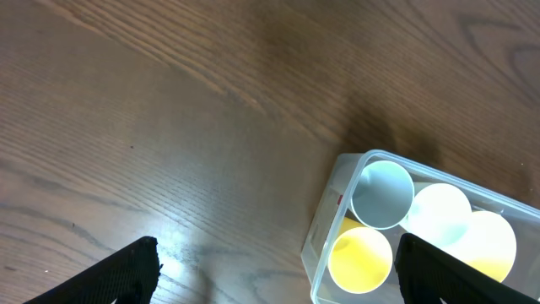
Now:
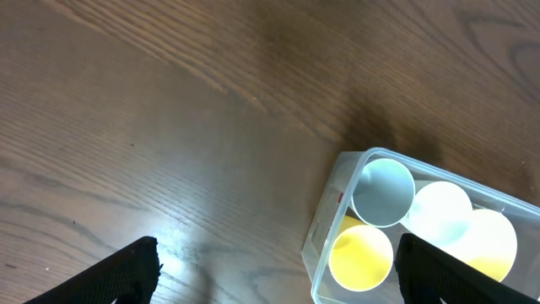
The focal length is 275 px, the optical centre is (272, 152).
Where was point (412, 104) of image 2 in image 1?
[411, 106]
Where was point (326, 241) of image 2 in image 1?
[326, 243]
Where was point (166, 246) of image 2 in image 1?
[166, 248]
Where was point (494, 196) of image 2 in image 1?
[493, 198]
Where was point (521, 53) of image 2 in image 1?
[519, 55]
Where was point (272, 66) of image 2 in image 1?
[272, 68]
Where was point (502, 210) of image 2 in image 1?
[501, 212]
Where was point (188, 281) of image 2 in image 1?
[187, 283]
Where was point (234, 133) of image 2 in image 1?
[234, 135]
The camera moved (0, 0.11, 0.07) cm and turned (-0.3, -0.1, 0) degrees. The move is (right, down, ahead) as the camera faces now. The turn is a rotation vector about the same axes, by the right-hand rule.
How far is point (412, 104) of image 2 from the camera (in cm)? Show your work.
Same point in image 1: (411, 106)
Lens distortion: small
With the camera's turn undone = (411, 106) rotated by (0.3, 0.1, 0) degrees = (412, 104)
Shift in x = 412 − 412 = 0 px, too small to triangulate
Depth ≈ 39.7 cm
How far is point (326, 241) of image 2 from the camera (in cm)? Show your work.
Same point in image 1: (326, 243)
Lens distortion: small
With the camera's turn undone = (326, 243) rotated by (0.3, 0.1, 0) degrees = (326, 241)
Shift in x = 326 − 326 = 0 px, too small to triangulate
Depth ≈ 29.2 cm
